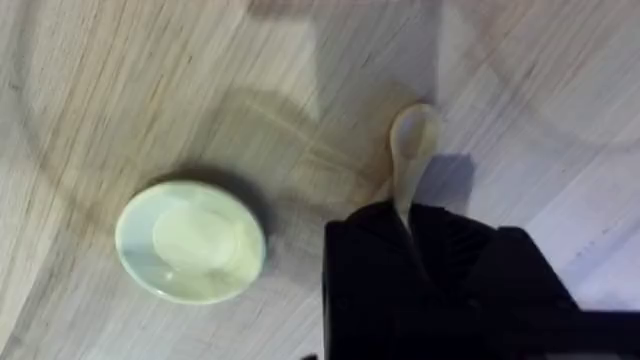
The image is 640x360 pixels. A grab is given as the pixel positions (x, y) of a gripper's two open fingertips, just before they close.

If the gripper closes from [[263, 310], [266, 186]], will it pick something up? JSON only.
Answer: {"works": false, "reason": "slips"}

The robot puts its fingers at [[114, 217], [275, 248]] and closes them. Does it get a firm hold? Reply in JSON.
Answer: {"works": true}

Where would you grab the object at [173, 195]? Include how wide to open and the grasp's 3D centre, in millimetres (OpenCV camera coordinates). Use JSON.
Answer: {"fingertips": [[115, 209], [269, 263]], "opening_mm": 90, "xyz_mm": [-69, 31, 208]}

